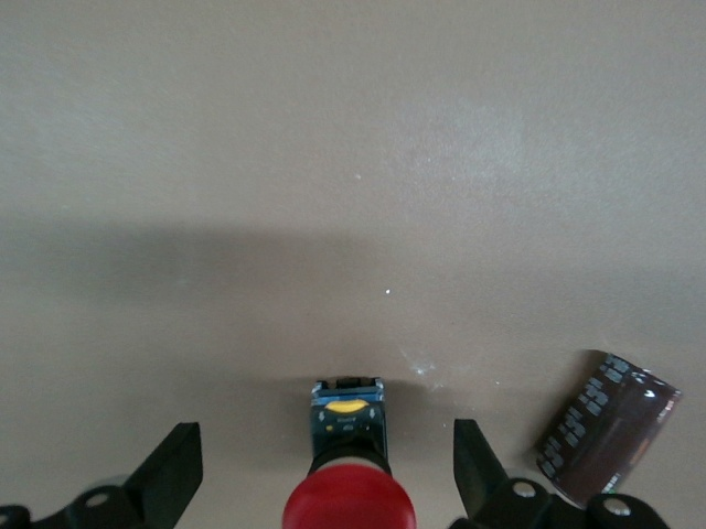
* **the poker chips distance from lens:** Not in view
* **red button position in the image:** 350,501
